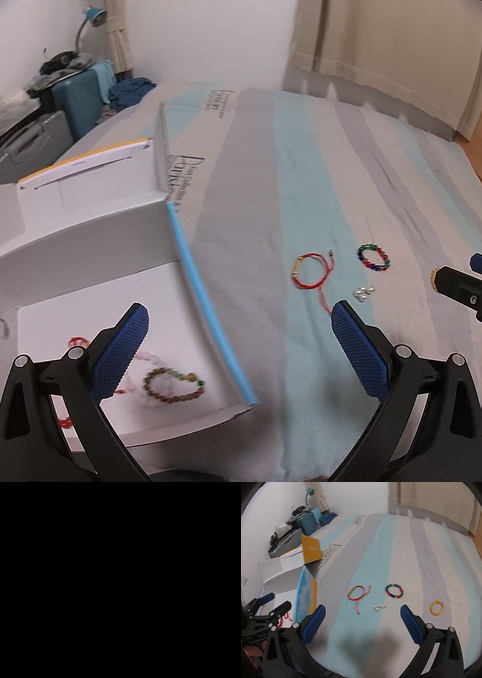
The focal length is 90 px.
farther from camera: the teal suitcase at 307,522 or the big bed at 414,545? the teal suitcase
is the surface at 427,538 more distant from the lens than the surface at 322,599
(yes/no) yes
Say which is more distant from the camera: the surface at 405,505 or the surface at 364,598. the surface at 405,505
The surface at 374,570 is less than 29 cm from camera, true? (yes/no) no
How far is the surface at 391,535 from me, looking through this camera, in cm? approximately 59.8 cm
